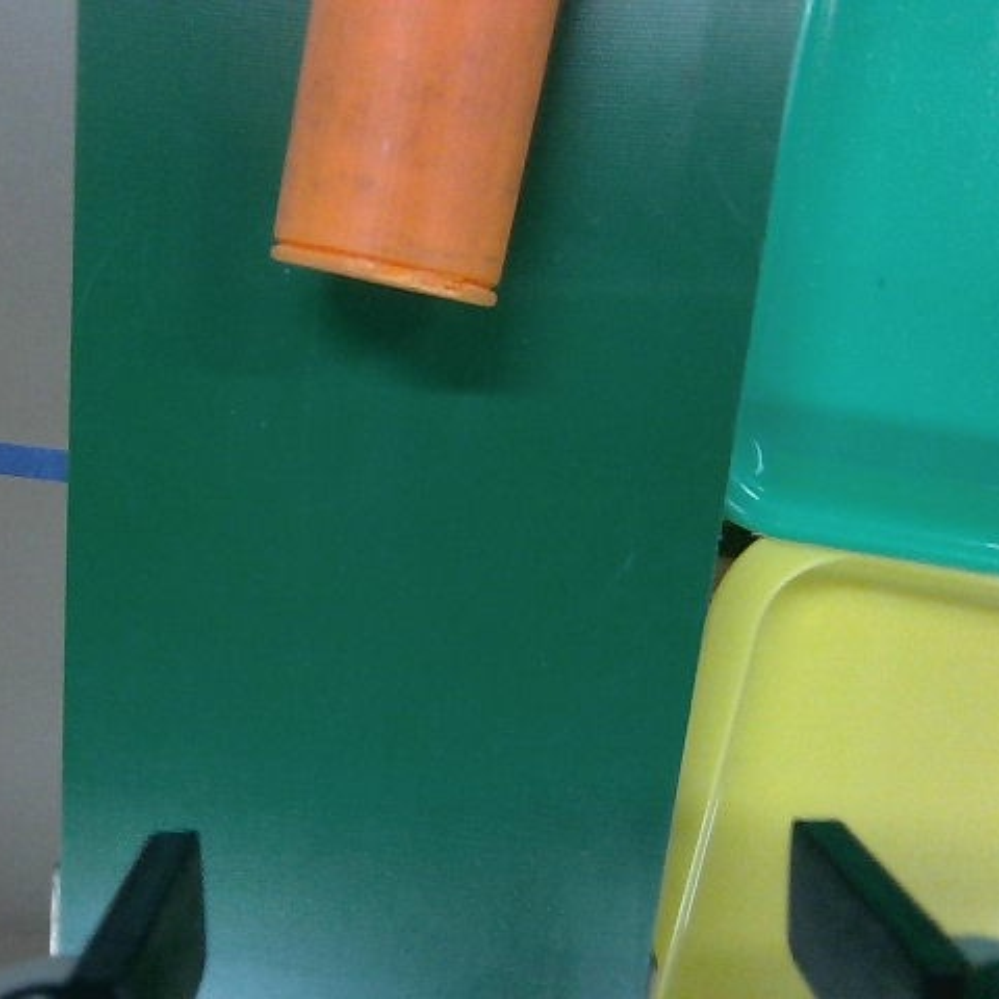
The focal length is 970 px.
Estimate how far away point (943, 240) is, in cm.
26.3
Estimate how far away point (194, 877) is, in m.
0.141
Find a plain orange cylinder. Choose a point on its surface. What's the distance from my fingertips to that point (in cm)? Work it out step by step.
Where the fingertips would meet: at (489, 848), depth ≈ 16.0 cm
Plain orange cylinder: at (417, 105), depth ≈ 17.1 cm
Ahead = object depth − fingertip depth = 17.1 − 16.0 = 1.1 cm
Right of the fingertips ≈ -1.2 cm
Down from the fingertips ≈ -12.7 cm
Straight-line distance = √(ahead² + right² + down²) = √(1.1² + (-1.2)² + (-12.7)²) = 12.8 cm
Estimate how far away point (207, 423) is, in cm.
21.8
